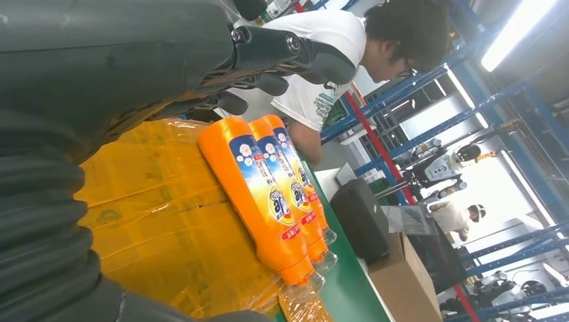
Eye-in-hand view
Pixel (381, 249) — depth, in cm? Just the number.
86.1

